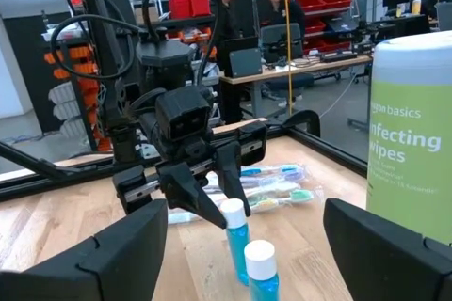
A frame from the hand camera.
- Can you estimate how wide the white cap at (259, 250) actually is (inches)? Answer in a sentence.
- From the image, the width of the white cap at (259, 250) is estimated at 0.8 inches.
